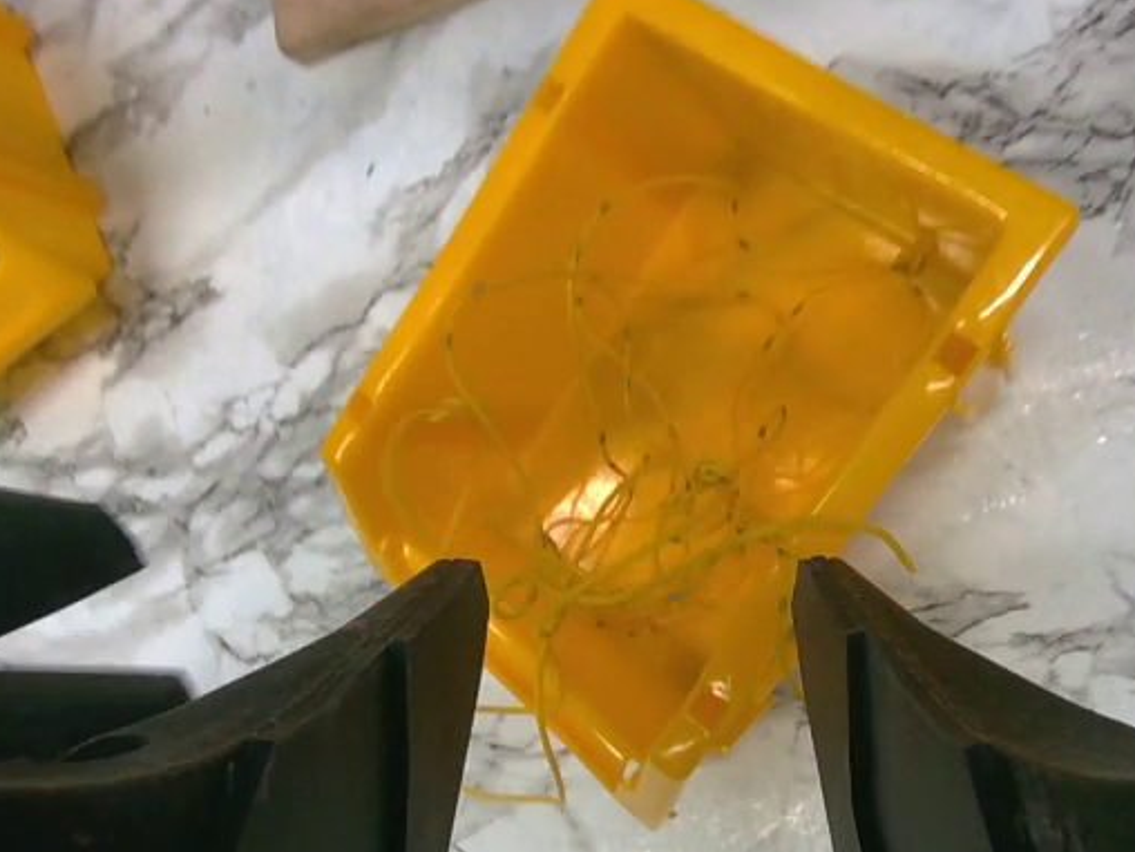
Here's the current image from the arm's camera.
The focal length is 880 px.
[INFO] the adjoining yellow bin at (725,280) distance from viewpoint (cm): 26
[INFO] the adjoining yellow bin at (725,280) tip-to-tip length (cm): 17
